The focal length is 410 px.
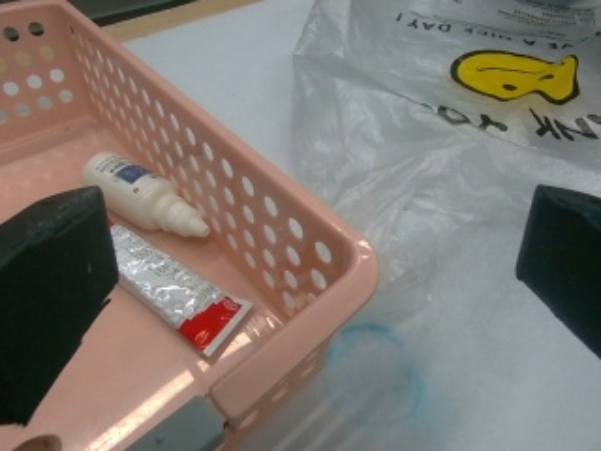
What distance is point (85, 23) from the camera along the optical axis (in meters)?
0.24

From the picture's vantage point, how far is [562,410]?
179 millimetres

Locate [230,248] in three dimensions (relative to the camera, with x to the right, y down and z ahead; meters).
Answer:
(-0.037, 0.012, 0.213)

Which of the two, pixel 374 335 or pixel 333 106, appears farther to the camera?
pixel 333 106

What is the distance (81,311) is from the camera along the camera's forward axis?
0.231ft

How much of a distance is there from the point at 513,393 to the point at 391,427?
59 millimetres

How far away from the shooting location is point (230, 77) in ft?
1.19

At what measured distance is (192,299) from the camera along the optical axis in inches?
7.73

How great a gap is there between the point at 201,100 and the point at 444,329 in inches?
10.13

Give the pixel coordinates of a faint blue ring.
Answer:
(369, 371)

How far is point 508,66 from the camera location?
380mm

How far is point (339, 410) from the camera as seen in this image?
17.7 cm

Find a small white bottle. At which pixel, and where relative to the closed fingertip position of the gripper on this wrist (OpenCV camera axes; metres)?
(138, 192), offset (-0.092, -0.013, 0.112)

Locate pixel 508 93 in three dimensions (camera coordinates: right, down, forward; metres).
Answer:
(0.179, -0.114, 0.351)

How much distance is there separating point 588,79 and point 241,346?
38.9 cm

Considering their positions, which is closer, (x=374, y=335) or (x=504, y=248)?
(x=374, y=335)

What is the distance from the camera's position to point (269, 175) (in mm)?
153

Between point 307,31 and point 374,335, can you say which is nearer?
point 374,335

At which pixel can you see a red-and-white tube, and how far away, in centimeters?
(171, 290), 19.9 centimeters

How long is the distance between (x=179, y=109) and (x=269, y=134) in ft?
0.42
